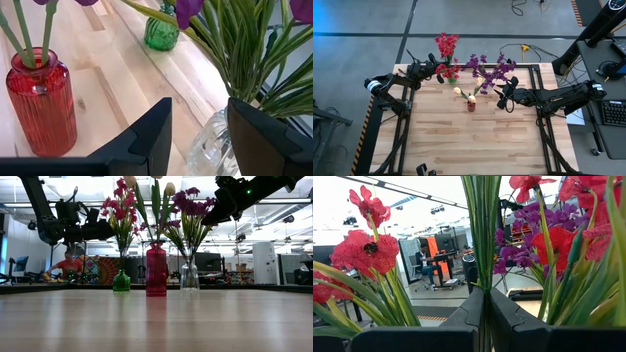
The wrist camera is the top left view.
Determine whether the point at (131, 174) is positioned at a distance of less than 2 cm from the camera. (Y/N)
N
Say which is nearer to the lens: the point at (230, 45) or the point at (230, 170).
point at (230, 45)
please estimate depth for the point at (68, 119)
(Unit: cm) Number only.
27
Find the distance between the point at (62, 9) and the camera. (Unit: cm) Number only.
50
Give me the range from the camera to the point at (97, 108). (Unit: cm) Number only.
35
the depth at the point at (106, 31)? (Unit: cm) Number only.
47
What's the straight distance from the point at (62, 9) over to the point at (97, 108)? (Unit: cm) Number only.
27
